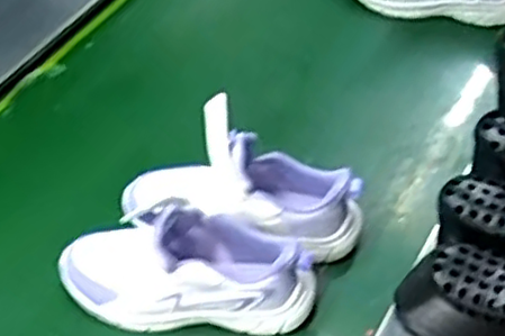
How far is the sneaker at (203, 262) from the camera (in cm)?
72.8
